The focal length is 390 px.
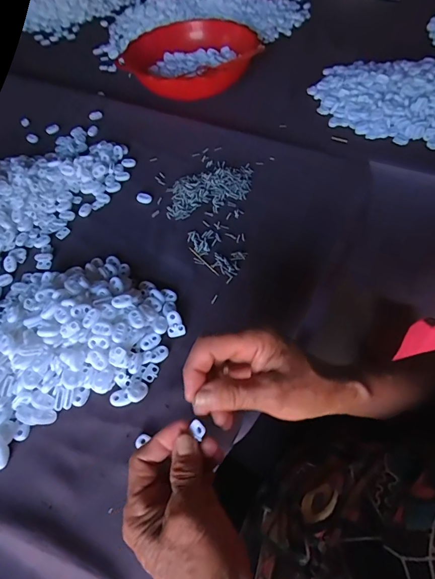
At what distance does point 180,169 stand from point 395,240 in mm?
349

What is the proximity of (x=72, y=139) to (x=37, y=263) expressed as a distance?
0.267 meters

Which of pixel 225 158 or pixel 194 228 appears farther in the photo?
pixel 225 158

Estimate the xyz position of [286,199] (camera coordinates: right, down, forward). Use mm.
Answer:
(101, -131, 574)

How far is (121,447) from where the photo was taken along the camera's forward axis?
1.185ft

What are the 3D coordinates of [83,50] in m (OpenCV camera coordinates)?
(-0.311, -0.556, 0.916)

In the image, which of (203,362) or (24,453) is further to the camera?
(24,453)

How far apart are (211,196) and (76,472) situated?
372 millimetres

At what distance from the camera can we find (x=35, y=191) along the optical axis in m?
0.557

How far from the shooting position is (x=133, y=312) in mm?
420

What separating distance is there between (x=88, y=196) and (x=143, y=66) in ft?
1.168

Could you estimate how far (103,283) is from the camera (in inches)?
17.69

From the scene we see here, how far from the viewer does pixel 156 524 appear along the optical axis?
248 mm

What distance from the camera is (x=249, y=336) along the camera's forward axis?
0.280 metres

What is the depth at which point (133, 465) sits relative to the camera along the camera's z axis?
27.7cm

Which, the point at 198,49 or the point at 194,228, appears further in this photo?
the point at 198,49

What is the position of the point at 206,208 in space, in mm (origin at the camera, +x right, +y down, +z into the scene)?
(-15, -110, 540)

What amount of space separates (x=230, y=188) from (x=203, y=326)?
0.224 m

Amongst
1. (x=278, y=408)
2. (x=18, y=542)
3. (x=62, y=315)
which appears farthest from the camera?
(x=62, y=315)

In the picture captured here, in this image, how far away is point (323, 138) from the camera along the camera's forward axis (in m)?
0.635

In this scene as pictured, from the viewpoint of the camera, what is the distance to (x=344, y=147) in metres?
0.616

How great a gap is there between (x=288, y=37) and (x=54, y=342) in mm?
854

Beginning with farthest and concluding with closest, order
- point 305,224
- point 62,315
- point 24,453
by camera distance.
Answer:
point 305,224 > point 62,315 > point 24,453
